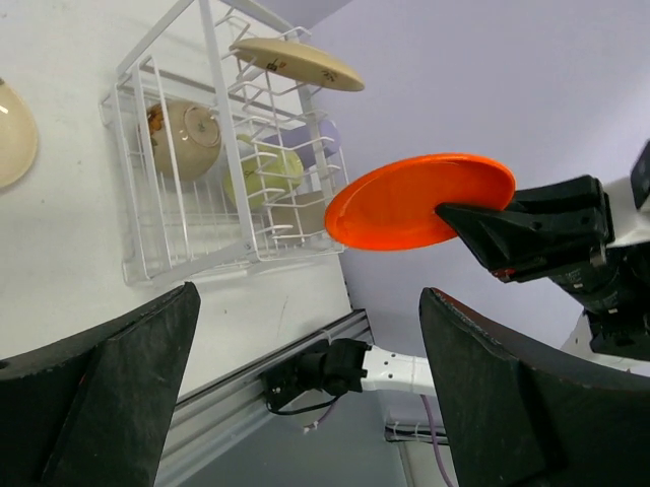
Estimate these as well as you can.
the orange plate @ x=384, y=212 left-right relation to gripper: right
